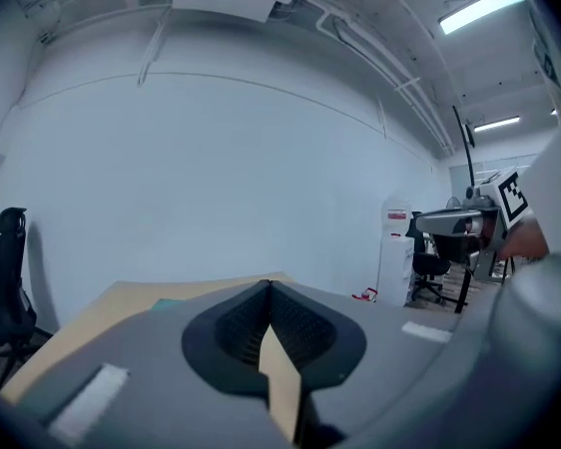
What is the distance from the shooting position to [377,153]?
1.465 metres

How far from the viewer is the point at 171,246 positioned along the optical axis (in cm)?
69.6

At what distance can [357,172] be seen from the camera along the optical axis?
1299 mm

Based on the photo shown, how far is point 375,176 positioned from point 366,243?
725mm

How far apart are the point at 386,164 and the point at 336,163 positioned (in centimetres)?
92.4

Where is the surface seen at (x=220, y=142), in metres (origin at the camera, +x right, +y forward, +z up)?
(-0.354, 0.771, 0.487)

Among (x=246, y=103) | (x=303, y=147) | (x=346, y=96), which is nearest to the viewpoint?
(x=246, y=103)

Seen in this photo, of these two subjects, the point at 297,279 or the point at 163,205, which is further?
the point at 297,279

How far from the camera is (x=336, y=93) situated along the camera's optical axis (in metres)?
1.185

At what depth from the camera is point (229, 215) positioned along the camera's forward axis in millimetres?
825

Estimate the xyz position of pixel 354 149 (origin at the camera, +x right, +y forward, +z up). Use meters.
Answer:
(0.728, 1.280, 0.710)

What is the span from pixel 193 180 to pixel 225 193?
0.194m

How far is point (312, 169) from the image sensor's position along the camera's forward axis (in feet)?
3.501

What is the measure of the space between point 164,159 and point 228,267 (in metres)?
0.723

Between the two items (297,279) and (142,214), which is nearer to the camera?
(142,214)

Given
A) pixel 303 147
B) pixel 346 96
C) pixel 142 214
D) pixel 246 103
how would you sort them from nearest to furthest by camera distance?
pixel 142 214 < pixel 246 103 < pixel 303 147 < pixel 346 96

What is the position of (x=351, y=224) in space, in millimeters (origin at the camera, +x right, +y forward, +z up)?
(628, 1277, -11)

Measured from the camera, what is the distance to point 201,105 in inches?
27.29

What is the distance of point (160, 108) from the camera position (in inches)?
23.01

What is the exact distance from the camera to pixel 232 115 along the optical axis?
0.785 m

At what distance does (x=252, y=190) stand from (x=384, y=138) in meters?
1.881

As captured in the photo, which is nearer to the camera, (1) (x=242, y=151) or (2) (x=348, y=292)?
(1) (x=242, y=151)

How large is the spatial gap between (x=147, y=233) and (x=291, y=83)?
152.8cm
